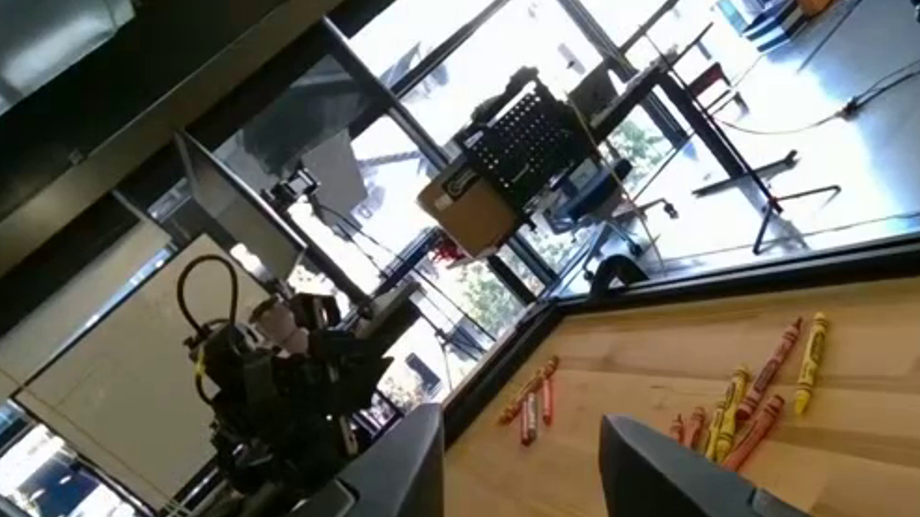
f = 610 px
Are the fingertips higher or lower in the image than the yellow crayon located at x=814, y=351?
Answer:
lower
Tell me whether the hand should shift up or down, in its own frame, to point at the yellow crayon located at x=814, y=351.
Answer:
down
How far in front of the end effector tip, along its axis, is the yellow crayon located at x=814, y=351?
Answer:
268 millimeters
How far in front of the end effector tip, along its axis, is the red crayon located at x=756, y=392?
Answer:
269 millimeters
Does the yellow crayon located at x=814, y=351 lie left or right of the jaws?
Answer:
right
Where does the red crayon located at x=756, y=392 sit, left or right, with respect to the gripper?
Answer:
right
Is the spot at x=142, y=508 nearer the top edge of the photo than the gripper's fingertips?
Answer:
no
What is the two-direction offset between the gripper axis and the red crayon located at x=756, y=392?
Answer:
174 millimeters right / 125 millimeters down
